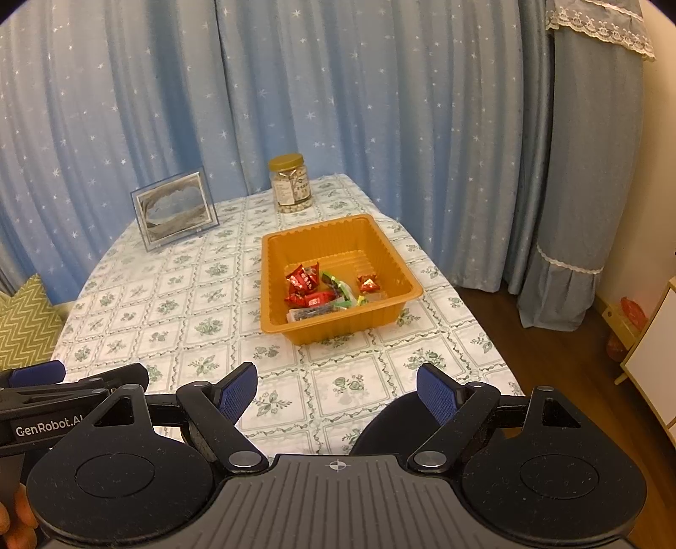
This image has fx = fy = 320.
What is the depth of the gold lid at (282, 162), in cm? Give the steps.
Physical size ~ 8.9 cm
Edge pixels: (268, 166), (303, 158)
Apparent size = sqrt((303 - 268)**2 + (166 - 158)**2) = 36 px
Depth = focal length * physical size / apparent size = 320 * 8.9 / 36 = 79.1 cm
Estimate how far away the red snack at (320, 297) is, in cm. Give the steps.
Physical size ~ 4.7 cm
Edge pixels: (305, 302), (333, 294)
Apparent size = sqrt((333 - 305)**2 + (302 - 294)**2) = 29 px
Depth = focal length * physical size / apparent size = 320 * 4.7 / 29 = 51.9 cm
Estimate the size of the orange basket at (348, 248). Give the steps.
Physical size ~ 21.3 cm
Edge pixels: (261, 295), (403, 261)
Apparent size = sqrt((403 - 261)**2 + (295 - 261)**2) = 146 px
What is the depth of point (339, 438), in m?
0.326
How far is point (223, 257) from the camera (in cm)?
66.8
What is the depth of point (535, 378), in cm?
113.1
